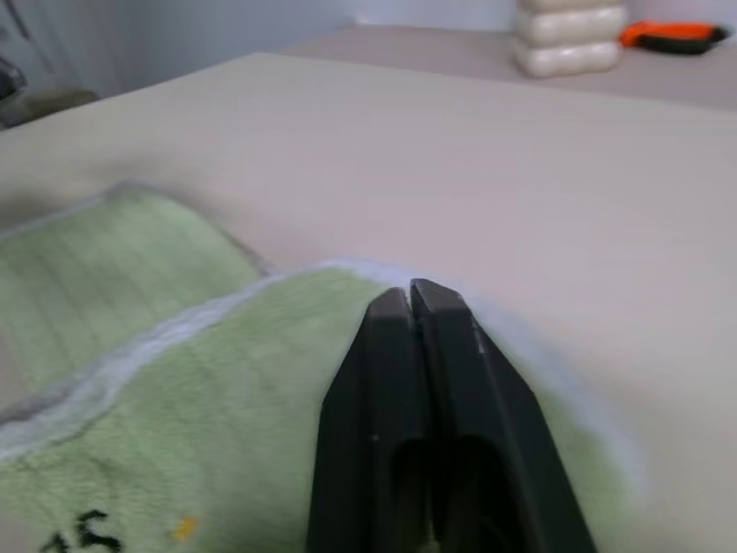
How far into the scene is the spot at 21,317, counting from the camera? No need to be exact.
Answer: 21cm.
what is distance of the spot at 670,28 to the camera
No need to be exact.
Answer: 44cm.
Do you think the spot at 531,82 or the spot at 397,322 is closer to the camera?
Answer: The spot at 397,322.
